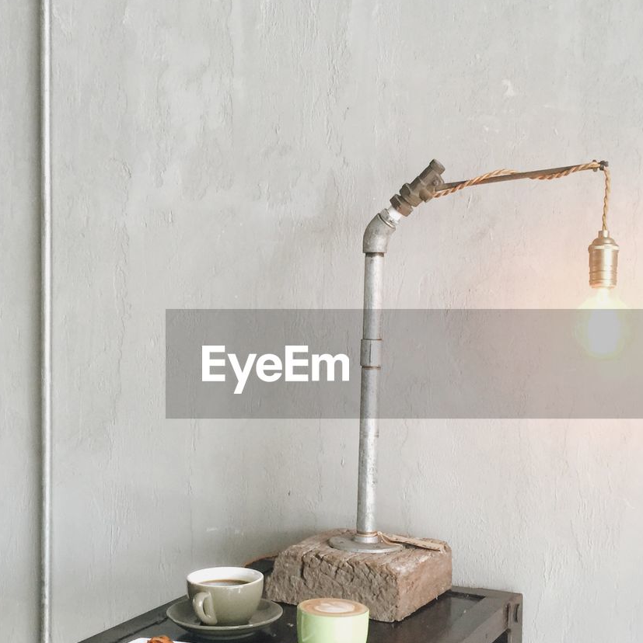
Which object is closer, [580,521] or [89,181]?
[580,521]

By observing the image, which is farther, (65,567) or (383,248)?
(65,567)

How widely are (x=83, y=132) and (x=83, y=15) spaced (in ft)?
0.79

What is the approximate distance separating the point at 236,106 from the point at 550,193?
2.08ft

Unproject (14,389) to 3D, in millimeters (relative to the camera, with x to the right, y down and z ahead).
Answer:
(-662, 147, 2145)

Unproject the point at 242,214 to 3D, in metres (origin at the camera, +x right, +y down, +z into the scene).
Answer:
(-0.15, -0.20, 1.93)

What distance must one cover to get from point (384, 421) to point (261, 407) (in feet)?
0.83

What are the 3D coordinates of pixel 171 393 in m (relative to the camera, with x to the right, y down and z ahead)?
(-0.30, 0.14, 1.98)

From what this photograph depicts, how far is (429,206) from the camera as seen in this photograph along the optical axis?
1772 millimetres

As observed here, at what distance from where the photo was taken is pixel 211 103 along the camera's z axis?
1960mm

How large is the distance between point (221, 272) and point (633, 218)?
0.77 m

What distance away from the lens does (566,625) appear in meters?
1.66

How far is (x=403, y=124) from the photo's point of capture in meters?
1.80

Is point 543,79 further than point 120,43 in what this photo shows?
No

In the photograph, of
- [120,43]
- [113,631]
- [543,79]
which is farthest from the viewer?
[120,43]

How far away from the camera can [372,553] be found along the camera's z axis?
1550 mm

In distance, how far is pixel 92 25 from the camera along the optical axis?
2.06m

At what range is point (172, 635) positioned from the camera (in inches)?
55.7

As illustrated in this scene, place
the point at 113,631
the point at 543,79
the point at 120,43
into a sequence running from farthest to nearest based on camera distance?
the point at 120,43, the point at 543,79, the point at 113,631

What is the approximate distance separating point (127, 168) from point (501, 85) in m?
0.77

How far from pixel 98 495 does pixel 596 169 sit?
46.3 inches

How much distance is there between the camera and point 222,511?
6.35 ft

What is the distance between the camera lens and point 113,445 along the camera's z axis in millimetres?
2035
